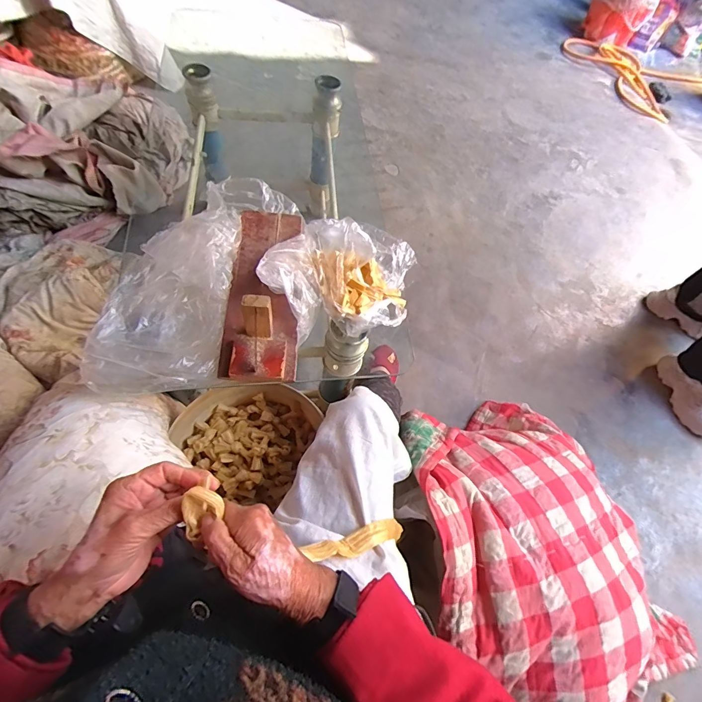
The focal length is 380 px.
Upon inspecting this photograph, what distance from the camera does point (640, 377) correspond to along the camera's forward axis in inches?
46.89

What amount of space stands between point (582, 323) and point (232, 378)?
1.187 m

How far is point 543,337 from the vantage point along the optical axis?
122.1 cm

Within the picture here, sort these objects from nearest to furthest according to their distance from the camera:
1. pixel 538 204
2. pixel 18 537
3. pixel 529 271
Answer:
pixel 18 537 → pixel 529 271 → pixel 538 204

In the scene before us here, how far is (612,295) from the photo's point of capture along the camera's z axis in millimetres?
1332

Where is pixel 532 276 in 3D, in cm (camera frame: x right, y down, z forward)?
(64.9, -26.8, 135.0)

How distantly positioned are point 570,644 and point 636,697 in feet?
0.890

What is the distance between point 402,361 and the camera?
45.27 inches

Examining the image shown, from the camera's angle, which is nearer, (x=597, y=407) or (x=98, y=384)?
(x=98, y=384)

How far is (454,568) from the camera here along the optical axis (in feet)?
1.958

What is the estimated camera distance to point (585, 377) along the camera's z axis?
117.6cm

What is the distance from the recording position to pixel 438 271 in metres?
1.312

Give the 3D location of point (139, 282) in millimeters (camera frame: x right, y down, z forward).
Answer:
(-347, -113, 619)

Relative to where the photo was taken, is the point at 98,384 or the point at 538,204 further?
the point at 538,204

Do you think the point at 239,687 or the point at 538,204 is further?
the point at 538,204

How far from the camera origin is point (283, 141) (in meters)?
1.235

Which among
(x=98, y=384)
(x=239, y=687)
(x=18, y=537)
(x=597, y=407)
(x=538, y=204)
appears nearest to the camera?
(x=239, y=687)

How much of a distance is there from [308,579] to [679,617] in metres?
1.070

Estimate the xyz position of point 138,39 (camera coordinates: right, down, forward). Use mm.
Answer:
(-912, -1340, 1620)

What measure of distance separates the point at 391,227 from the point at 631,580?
1154mm

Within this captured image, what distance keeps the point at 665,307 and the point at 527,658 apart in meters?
1.240

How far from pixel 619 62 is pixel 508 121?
0.930 metres

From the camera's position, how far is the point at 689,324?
126.4 cm
